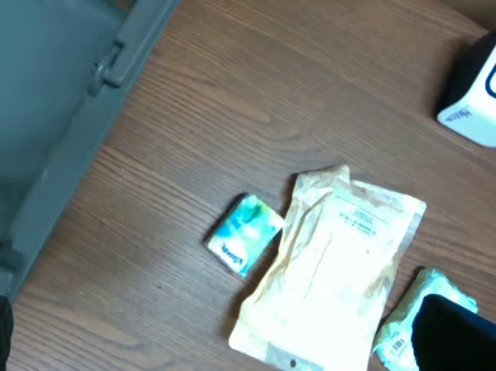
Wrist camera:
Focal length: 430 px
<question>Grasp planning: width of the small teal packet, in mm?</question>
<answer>Approx. 50mm</answer>
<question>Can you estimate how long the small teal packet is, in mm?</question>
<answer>Approx. 73mm</answer>
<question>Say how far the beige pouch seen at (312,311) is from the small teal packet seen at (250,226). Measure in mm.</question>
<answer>Approx. 108mm</answer>
